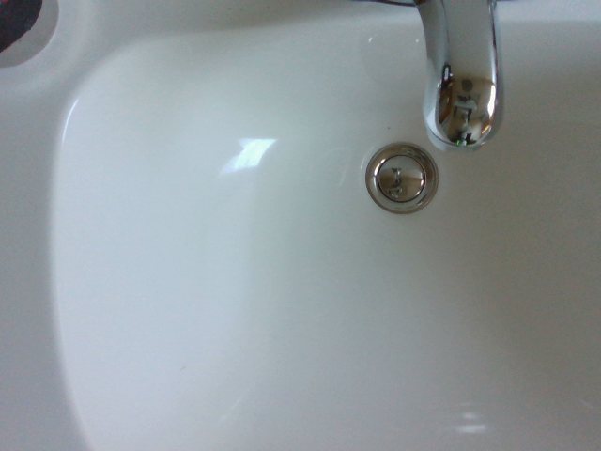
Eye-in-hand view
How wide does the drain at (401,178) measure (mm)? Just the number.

54

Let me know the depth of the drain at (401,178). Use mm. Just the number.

436

